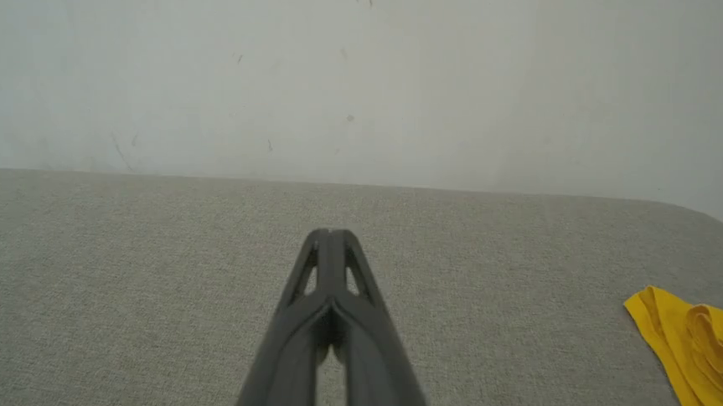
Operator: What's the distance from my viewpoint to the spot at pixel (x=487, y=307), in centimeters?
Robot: 30.3 cm.
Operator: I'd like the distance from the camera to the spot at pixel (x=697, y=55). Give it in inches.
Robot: 18.5 in.
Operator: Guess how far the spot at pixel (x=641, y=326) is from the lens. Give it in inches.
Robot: 11.6 in.
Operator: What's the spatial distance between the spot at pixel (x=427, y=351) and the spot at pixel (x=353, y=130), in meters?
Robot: 0.368 m.
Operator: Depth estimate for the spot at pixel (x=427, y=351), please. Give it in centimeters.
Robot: 26.9 cm.
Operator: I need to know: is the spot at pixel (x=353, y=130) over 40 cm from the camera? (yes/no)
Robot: Yes.
